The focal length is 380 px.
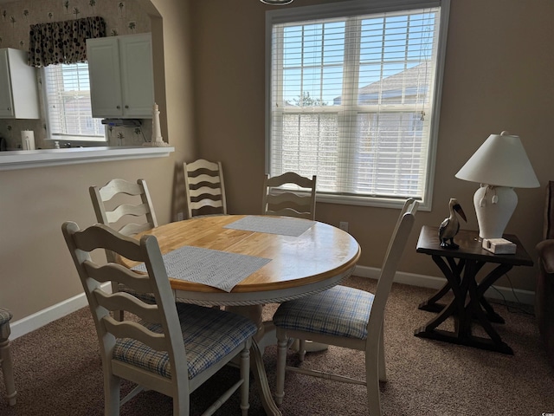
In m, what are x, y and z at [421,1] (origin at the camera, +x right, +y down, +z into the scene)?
(1.10, -1.57, 2.86)

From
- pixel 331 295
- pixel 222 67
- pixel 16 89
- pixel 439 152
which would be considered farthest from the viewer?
pixel 16 89

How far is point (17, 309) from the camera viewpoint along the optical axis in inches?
92.0

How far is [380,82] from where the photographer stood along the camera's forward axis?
3.10 meters

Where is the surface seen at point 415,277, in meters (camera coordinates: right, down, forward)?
(1.17, 0.59, 3.20)

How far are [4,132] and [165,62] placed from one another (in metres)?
3.71

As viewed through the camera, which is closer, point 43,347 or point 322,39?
point 43,347

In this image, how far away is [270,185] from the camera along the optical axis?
2.69 metres

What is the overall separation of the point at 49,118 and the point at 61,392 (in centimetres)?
453

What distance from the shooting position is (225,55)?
3609 millimetres

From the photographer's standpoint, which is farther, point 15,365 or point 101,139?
point 101,139

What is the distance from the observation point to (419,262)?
318cm

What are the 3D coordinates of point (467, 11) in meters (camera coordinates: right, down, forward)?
(1.40, -1.44, 2.76)

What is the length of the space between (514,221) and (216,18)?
10.2ft

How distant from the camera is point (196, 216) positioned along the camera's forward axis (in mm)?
3863

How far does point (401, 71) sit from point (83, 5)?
396 centimetres

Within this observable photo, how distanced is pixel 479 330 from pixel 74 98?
530 cm

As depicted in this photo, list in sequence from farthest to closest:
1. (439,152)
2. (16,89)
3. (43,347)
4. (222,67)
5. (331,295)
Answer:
(16,89) > (222,67) > (439,152) > (43,347) > (331,295)

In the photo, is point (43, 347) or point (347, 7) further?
point (347, 7)

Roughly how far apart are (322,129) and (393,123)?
61 cm

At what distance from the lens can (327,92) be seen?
10.8 ft

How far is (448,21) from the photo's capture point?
280 cm

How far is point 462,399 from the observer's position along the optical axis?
5.99 feet
